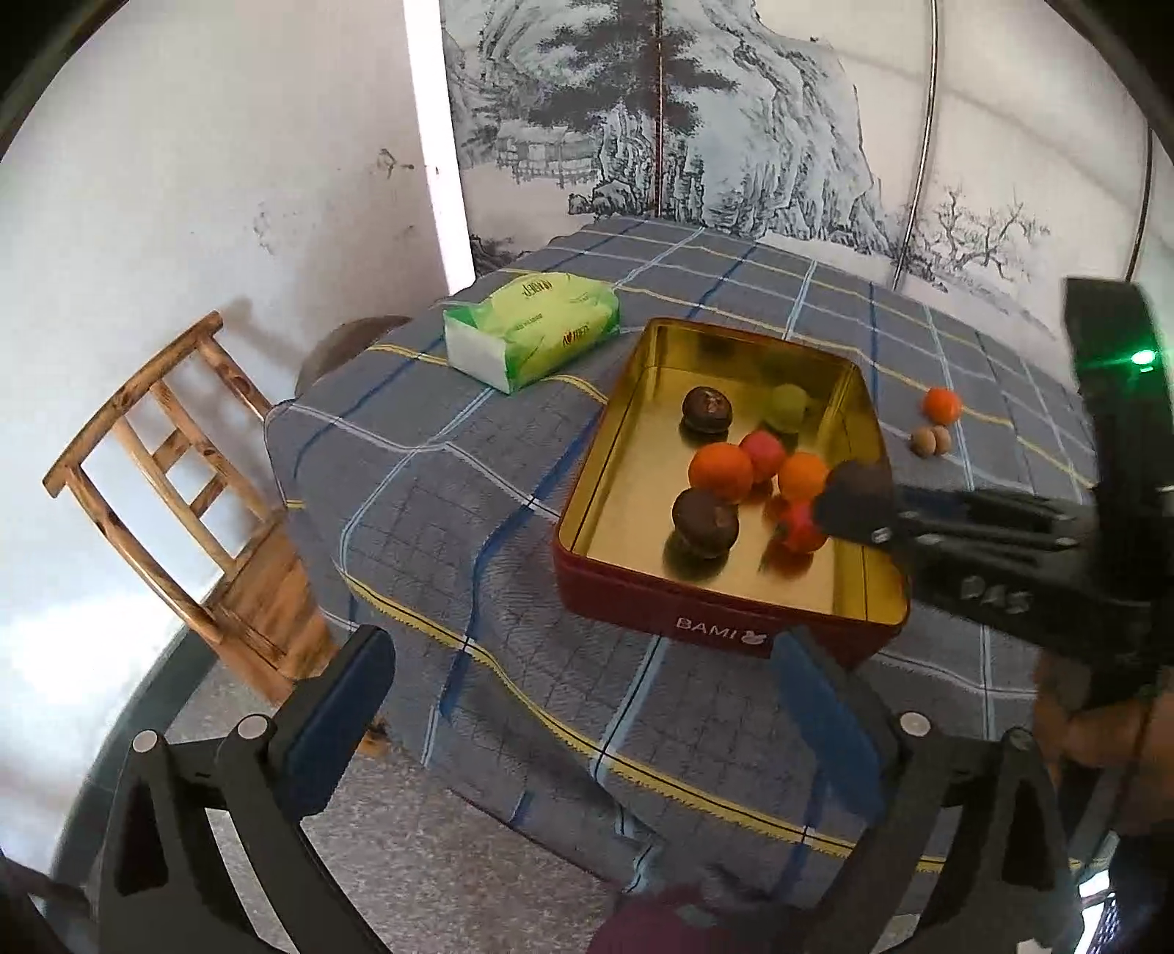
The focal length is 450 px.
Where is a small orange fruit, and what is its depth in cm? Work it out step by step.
Position in the image: (723, 468)
Edge pixels: (714, 493), (733, 444)
Apparent span = √((733 − 714)² + (493 − 444)²) = 53 px
True span ≈ 3.1 cm
Depth = focal length × true span ÷ apparent span = 450 × 3.1 ÷ 53 = 26.3 cm
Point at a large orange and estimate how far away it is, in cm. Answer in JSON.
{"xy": [943, 405], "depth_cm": 31.1}
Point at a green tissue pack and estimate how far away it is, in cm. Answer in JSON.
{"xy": [540, 319], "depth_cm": 33.7}
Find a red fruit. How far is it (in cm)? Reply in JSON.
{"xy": [764, 448], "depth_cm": 26.6}
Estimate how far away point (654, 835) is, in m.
0.168
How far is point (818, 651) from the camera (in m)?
0.084
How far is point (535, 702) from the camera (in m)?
0.198
